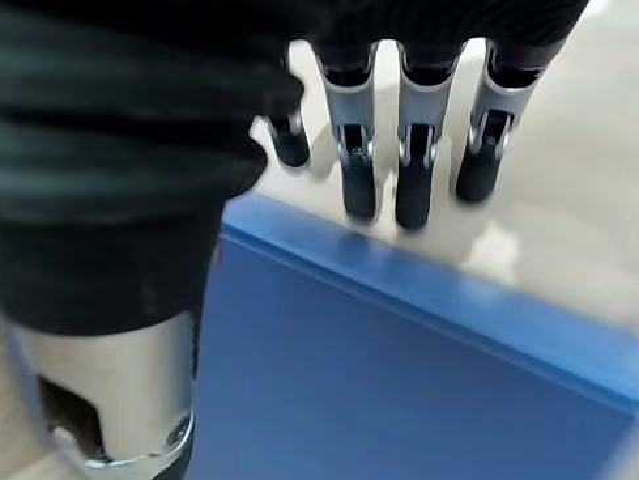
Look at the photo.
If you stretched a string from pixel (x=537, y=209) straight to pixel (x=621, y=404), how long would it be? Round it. 8 cm
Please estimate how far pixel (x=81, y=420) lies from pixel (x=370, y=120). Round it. 11 cm
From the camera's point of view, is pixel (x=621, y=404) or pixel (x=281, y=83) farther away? Pixel (x=621, y=404)
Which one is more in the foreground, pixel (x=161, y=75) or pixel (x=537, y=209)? Pixel (x=161, y=75)
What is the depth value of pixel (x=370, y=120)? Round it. 14 cm
